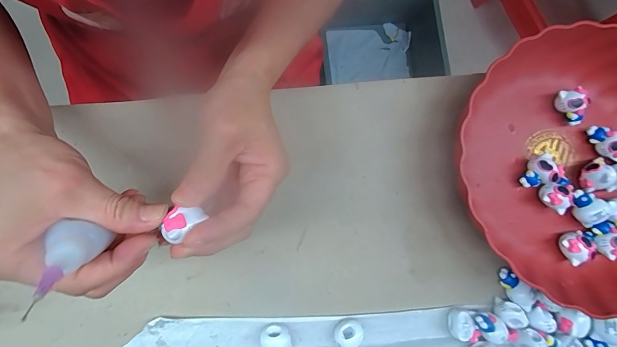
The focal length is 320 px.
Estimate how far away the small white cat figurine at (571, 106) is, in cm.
31.3
